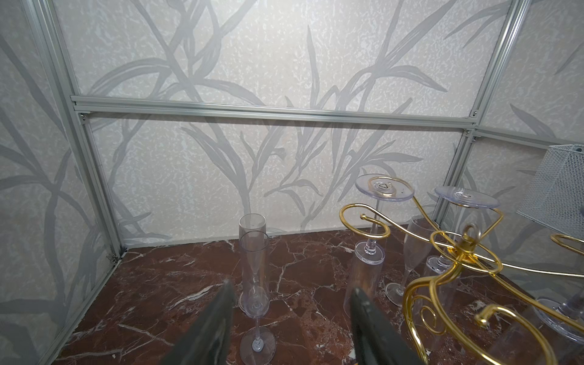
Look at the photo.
**Question:** left or right for the upright flute @ (254, 268)
Reply in plain English.
**Answer:** With the gripper as reference, the upright flute @ (254, 268) sits to the left.

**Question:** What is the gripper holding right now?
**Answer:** Nothing

**Question:** What's the forward offset of the upright flute @ (254, 268) from the fingertips along the tool axis (inches)? Reply in plain English.
**Answer:** The remaining forward travel before the fingers are even with the upright flute @ (254, 268) is 6.7 inches.

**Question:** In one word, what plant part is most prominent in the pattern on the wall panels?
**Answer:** Leaves

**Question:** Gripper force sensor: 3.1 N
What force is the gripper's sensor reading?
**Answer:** The gripper's force sensor reads 3.1 N.

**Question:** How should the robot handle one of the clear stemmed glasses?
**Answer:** Grip it gently and move it slowly, since it could tip over or break.

